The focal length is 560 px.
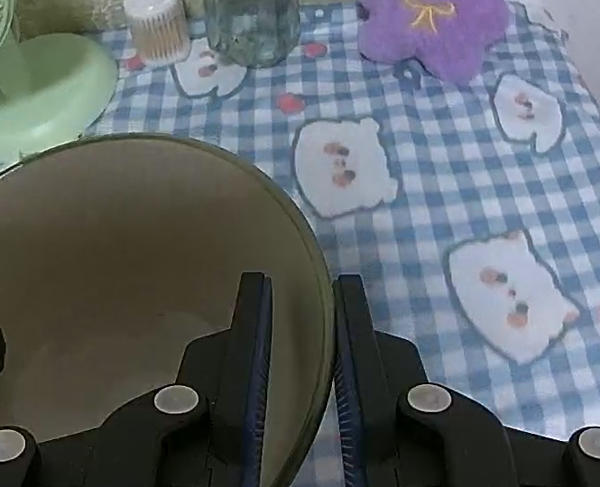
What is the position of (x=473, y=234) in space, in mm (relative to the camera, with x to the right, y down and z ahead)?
(127, -4, 397)

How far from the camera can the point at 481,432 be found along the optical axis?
0.250 ft

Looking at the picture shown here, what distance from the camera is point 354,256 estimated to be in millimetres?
394

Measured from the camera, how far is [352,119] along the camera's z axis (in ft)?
1.517

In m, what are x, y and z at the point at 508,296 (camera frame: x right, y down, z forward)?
(0.144, 0.040, 0.369)

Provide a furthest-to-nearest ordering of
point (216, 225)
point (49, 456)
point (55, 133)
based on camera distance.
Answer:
point (55, 133) → point (216, 225) → point (49, 456)

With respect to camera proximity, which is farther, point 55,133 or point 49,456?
point 55,133

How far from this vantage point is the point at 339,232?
1.327 feet

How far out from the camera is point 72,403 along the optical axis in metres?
0.154

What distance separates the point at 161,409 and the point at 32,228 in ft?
0.330

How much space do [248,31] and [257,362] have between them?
0.420 metres

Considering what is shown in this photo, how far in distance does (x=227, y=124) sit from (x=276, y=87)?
61 mm

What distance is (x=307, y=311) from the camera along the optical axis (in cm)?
11.7

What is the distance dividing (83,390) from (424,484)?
11.8 cm

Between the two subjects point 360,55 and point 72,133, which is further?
point 360,55

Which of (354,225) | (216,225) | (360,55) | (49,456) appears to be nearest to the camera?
(49,456)

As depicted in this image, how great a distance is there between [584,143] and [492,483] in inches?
17.07

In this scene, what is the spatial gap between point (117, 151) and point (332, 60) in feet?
1.277

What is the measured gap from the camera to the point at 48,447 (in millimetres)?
78

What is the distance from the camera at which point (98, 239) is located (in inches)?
6.43

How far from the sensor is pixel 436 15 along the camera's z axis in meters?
0.434

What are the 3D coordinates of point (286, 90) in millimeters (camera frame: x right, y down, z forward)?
(-12, -136, 484)

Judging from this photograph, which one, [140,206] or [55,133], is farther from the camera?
[55,133]
